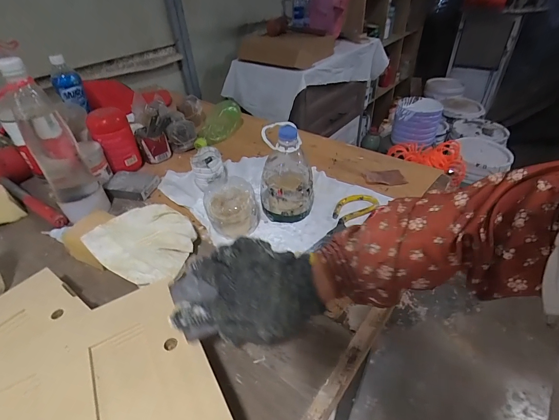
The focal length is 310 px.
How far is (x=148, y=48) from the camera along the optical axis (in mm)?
1254

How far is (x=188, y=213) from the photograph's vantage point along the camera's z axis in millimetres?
609

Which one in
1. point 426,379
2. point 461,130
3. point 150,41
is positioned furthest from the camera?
point 461,130

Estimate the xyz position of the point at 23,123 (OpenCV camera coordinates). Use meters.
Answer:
(-0.401, -0.135, 0.481)

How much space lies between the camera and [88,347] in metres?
0.35

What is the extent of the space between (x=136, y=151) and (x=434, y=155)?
1.22 metres

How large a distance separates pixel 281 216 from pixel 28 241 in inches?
18.65

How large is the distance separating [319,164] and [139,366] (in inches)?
20.85

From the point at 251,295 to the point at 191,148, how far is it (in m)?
0.60

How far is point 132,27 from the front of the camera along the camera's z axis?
1172 mm

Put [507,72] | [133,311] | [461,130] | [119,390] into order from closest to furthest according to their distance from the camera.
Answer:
1. [119,390]
2. [133,311]
3. [461,130]
4. [507,72]

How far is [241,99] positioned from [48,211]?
105.8cm

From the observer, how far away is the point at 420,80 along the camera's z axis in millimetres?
2206

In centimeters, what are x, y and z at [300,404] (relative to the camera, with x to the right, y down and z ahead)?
(2.4, 22.0, 34.8)

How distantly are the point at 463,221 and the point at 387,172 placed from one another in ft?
1.36

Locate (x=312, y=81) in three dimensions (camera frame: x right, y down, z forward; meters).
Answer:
(0.137, -0.534, 1.276)

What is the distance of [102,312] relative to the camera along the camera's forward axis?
38.0 cm

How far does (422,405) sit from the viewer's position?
106.7 cm

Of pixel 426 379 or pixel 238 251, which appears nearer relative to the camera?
pixel 238 251

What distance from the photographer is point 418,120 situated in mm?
1478

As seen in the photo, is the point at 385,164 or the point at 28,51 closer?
the point at 385,164

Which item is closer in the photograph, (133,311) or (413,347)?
(133,311)

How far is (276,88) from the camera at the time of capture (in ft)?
4.21
